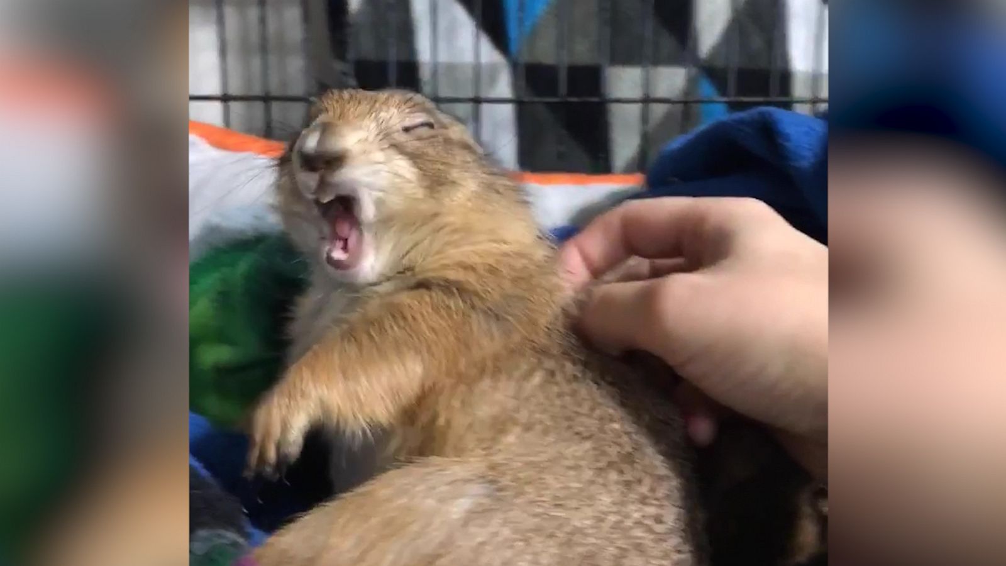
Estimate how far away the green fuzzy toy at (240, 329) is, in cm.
40.5
